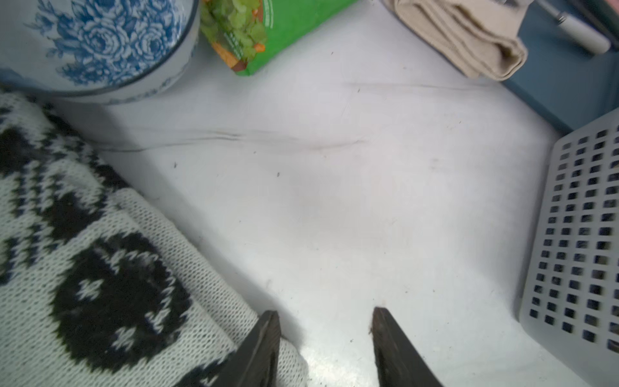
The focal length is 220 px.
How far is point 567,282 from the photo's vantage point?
0.577ft

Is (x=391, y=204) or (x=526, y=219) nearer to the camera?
(x=391, y=204)

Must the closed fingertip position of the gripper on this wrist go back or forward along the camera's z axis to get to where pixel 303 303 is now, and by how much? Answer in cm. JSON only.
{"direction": "forward", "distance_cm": 7.5}

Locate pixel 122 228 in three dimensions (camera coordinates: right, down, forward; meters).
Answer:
(-0.107, 0.019, 0.120)

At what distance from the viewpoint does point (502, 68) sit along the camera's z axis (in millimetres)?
199

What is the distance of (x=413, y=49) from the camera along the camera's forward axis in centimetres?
20.5

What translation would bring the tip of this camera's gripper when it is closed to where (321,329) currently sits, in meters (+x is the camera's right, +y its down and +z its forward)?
(0.006, 0.052, 0.078)

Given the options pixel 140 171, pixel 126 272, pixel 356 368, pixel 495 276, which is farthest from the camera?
pixel 495 276

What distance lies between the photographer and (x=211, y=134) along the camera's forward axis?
0.160m

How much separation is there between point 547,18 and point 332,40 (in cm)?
25.3

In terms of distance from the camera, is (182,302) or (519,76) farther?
(519,76)

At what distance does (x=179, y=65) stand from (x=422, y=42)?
211 mm

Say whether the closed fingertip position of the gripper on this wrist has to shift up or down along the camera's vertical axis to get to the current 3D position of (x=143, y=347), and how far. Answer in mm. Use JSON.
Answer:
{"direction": "down", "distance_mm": 27}

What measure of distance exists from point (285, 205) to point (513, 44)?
239mm

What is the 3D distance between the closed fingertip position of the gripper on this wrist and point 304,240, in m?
0.080

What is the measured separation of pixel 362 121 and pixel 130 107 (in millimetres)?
174

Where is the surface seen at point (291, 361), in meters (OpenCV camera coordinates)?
(-0.017, 0.117, 0.159)

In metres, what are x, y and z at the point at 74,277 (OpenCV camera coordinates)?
(-0.121, 0.040, 0.109)

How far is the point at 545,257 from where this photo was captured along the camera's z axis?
201 mm

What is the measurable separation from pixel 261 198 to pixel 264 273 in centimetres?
5.4

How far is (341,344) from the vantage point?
0.176 meters

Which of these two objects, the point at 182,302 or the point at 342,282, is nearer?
the point at 182,302

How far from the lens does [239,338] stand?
147mm

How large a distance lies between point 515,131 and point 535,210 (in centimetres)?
8.0

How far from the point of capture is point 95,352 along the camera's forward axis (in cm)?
10.9

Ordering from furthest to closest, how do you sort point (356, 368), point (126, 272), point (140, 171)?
point (356, 368) > point (140, 171) > point (126, 272)

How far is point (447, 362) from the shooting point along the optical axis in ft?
0.649
